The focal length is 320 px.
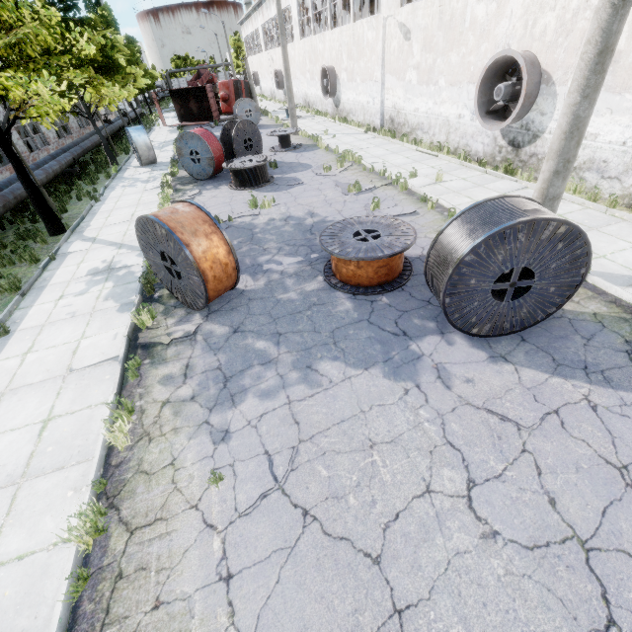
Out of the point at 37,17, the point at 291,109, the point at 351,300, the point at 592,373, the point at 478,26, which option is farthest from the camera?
the point at 291,109

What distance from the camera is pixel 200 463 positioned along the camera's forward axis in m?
4.17

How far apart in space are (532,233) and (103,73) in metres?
22.8

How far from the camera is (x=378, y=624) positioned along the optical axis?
2824 millimetres

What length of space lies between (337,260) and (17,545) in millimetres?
6308

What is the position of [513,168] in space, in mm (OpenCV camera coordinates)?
(7122, -5311, 11367)

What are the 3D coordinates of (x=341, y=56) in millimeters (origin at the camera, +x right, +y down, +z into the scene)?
(1736, -17867, 21781)

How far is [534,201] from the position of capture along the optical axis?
187 inches

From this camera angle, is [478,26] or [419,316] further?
[478,26]

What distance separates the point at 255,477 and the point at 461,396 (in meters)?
3.03

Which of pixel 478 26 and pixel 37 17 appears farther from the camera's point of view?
pixel 478 26

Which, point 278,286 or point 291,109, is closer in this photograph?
point 278,286

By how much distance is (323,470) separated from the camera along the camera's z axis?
3.93 m

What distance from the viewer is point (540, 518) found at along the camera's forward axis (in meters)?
3.30

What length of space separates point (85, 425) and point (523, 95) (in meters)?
13.8

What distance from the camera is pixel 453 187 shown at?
11008 millimetres

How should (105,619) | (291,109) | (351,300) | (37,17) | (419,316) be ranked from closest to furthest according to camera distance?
(105,619) < (419,316) < (351,300) < (37,17) < (291,109)

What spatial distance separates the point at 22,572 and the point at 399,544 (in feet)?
13.4

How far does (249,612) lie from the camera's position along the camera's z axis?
2977mm

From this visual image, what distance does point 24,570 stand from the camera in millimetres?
3439

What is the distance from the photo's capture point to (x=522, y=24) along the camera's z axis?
383 inches

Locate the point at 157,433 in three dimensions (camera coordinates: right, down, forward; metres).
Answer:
(-2.31, 1.70, 4.60)

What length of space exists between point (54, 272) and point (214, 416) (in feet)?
26.1
